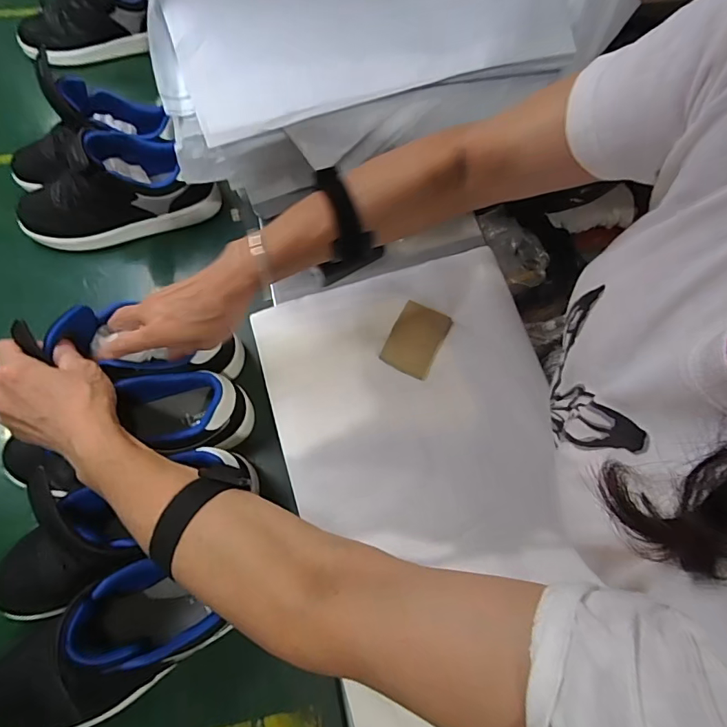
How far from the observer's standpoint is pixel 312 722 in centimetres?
36.9

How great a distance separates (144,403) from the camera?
1.472 feet

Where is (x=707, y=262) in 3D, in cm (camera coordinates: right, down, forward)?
(16.1, -4.7, 20.9)

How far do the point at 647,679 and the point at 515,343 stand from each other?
0.368 meters

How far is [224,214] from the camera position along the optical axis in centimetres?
57.7

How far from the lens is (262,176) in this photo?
0.467 metres

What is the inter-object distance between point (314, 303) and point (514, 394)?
0.230m

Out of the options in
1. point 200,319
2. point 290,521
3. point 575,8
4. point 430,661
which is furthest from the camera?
point 575,8

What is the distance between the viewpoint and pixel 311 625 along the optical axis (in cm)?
22.2

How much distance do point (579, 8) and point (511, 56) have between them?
0.108 metres

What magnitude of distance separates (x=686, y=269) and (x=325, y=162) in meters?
0.343

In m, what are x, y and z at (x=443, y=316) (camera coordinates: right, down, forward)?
(0.087, -0.051, 0.487)

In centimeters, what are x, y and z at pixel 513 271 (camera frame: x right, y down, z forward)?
(32.3, -19.9, 96.6)

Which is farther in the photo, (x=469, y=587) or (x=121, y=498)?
(x=121, y=498)

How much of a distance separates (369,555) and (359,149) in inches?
14.95

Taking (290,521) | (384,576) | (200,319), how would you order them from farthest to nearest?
(200,319)
(290,521)
(384,576)

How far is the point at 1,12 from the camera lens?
72.4 cm

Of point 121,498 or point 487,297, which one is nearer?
point 121,498

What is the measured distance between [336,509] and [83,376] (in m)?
0.235

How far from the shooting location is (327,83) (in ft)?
1.394

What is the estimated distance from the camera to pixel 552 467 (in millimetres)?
415

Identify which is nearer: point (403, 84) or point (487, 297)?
point (403, 84)

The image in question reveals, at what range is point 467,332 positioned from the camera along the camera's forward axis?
48.3cm
